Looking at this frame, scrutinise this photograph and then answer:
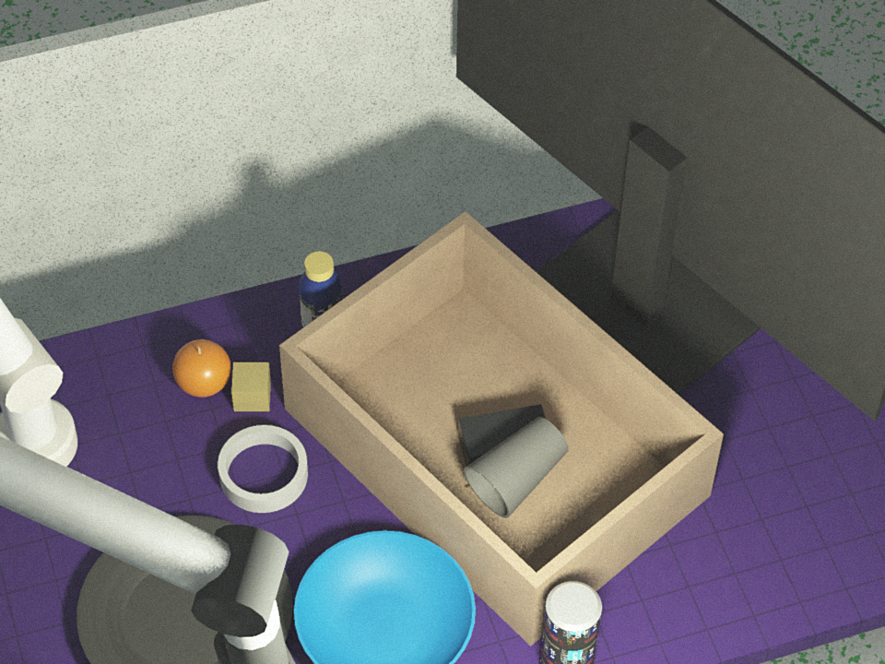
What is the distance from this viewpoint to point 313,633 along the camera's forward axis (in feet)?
7.296

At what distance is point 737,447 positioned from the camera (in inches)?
93.61

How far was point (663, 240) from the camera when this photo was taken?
233.2cm

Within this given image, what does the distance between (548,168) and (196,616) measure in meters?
1.223

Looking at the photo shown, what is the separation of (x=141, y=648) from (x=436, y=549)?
31.0 centimetres

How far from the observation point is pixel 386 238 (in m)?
2.803

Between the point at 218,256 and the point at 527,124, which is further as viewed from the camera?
the point at 218,256

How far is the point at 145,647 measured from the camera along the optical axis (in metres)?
2.232

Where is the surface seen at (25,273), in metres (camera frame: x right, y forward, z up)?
(-0.489, 2.633, 0.069)

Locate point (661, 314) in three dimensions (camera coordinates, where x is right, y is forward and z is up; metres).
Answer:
(0.240, 2.461, 0.019)

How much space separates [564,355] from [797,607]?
36.2cm

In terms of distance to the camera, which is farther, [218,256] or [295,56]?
[218,256]

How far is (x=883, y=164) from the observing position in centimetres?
200.1

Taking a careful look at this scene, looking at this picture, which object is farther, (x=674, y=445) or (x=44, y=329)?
(x=44, y=329)

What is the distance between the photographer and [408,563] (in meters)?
2.273

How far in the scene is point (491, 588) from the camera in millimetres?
2233

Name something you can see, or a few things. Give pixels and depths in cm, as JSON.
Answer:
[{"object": "cup", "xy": [516, 466], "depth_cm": 226.3}]

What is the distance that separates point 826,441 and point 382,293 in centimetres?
49.7
